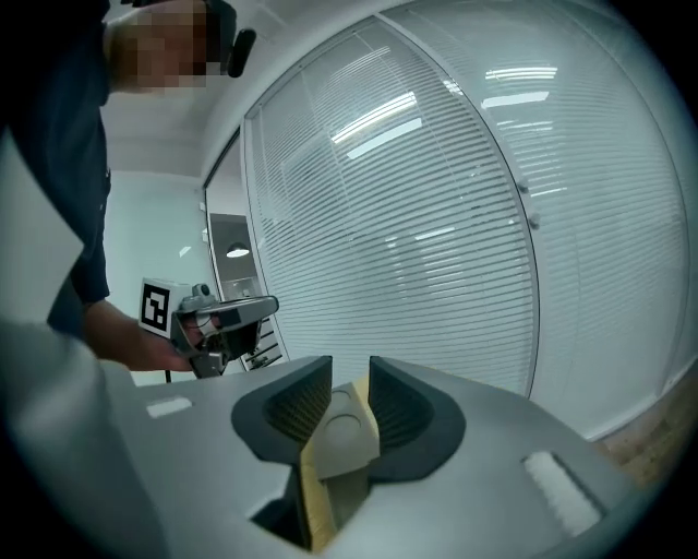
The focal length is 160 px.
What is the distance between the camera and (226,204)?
69.24 inches

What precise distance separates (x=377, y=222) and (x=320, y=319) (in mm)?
476

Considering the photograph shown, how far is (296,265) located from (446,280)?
2.037ft

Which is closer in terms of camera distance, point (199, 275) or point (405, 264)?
point (405, 264)

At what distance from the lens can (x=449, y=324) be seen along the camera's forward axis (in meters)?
0.462

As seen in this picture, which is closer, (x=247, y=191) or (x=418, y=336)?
(x=418, y=336)

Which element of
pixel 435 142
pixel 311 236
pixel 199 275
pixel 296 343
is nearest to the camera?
pixel 435 142

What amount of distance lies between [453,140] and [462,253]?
13.92 inches

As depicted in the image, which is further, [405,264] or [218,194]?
[218,194]

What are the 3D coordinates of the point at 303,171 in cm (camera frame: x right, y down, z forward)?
(-21.1, -47.5, 65.9)

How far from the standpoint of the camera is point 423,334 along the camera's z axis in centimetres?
50.9

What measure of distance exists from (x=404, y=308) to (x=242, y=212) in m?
2.444

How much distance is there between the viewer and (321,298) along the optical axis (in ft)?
2.300

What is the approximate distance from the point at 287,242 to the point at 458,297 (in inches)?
29.21

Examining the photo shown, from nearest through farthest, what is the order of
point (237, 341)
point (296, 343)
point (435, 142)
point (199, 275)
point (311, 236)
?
1. point (237, 341)
2. point (435, 142)
3. point (311, 236)
4. point (296, 343)
5. point (199, 275)

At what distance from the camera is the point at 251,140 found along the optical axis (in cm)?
83.8

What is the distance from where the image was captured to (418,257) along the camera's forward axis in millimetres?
491

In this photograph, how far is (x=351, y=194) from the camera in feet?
1.857

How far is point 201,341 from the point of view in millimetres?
168

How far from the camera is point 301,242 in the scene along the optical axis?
2.343 ft

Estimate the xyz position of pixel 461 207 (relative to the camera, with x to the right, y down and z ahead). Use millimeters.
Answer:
(320, -198, 401)

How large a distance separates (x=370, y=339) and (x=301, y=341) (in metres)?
0.388

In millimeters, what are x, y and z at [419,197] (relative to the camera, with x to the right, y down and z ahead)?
(211, -244, 455)
